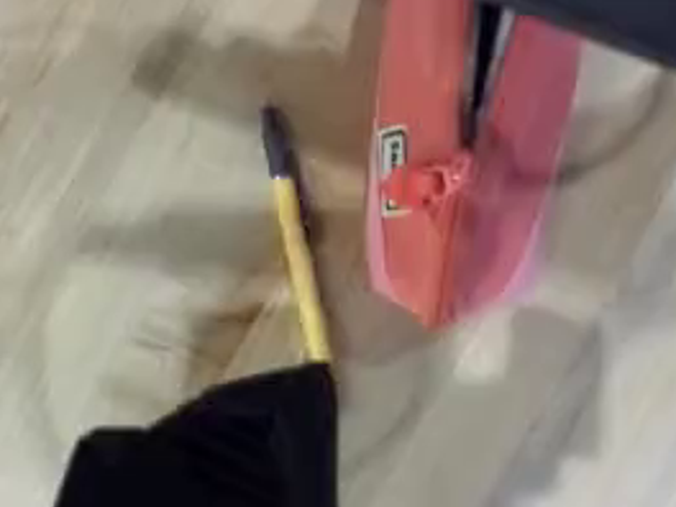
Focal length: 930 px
> Say the depth of the spot at (x=265, y=288). Use inches.
17
> Give me the depth of the spot at (x=370, y=177). Use inches.
16
> Tell me if the spot at (x=57, y=142) is beyond 40 in from the camera. True or false?
false
> Can you tell how far the spot at (x=339, y=83) is from the camera in inches?
17
> Guess how far the spot at (x=431, y=336) is from the lens. Use inches.
17
> How far from the spot at (x=265, y=288) is the spot at (x=431, y=336) in inches?
3
> how far away is the spot at (x=364, y=362) from the spot at (x=370, y=177)
Use inches.
3
